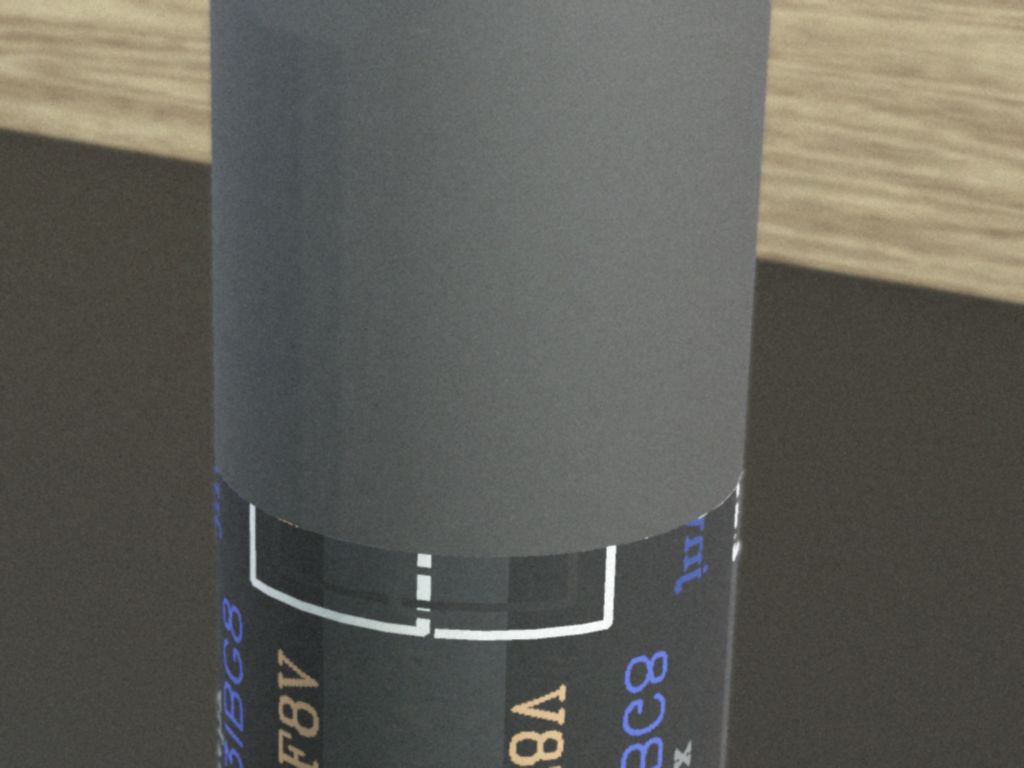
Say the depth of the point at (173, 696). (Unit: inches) 84.7
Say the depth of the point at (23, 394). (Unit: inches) 110.5
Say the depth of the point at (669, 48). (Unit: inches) 14.9
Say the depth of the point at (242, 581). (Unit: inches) 16.5
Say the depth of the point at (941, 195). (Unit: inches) 126.5
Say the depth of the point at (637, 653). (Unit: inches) 16.2
